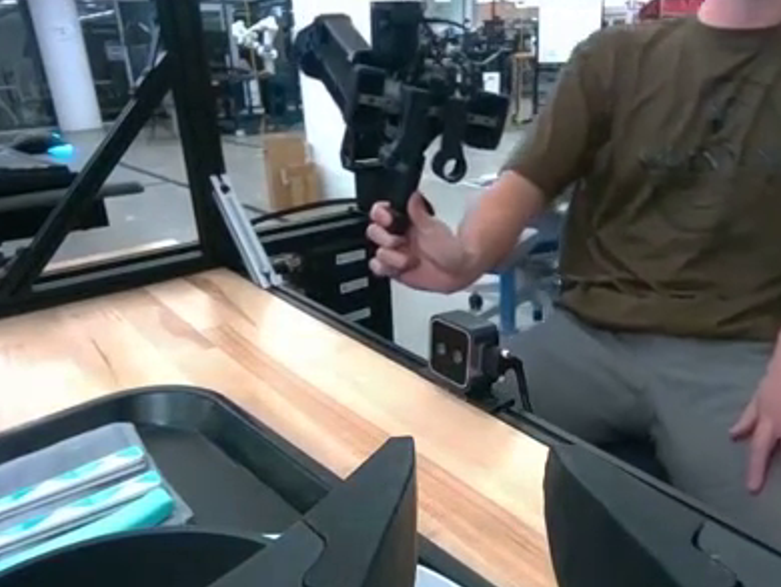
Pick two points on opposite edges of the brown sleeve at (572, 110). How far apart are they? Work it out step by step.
True span: about 7.2 cm
Edges: (551, 97), (602, 128)
Span in the image = sqrt((602 - 551)^2 + (128 - 97)^2) = 60 px
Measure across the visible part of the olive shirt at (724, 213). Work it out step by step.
True span: about 33.1 cm
Edges: (724, 31), (724, 337)
Span in the image = 337 - 31 = 306 px
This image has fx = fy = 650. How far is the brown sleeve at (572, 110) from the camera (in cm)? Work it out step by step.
Depth = focal length * true span / span in the image = 650 * 7.2 / 60 = 78.0 cm
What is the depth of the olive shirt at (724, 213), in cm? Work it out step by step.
Depth = focal length * true span / span in the image = 650 * 33.1 / 306 = 70.3 cm
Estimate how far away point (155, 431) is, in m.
0.460
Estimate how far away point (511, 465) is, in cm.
40.5
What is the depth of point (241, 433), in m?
0.424
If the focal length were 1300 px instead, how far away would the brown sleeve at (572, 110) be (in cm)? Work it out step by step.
Depth = focal length * true span / span in the image = 1300 * 7.2 / 60 = 156.0 cm
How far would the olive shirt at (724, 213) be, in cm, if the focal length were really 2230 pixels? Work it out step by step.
Depth = focal length * true span / span in the image = 2230 * 33.1 / 306 = 241.2 cm
